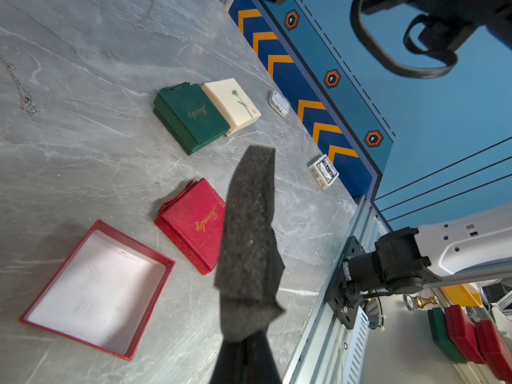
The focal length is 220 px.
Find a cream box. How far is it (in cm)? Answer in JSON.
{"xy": [232, 103], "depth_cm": 39.5}
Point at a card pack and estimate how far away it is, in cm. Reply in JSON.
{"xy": [323, 171], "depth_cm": 54.3}
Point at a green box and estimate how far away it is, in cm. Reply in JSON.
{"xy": [191, 118], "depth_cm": 32.2}
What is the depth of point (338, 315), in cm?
38.7
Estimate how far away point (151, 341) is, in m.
0.214
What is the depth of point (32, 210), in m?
0.200
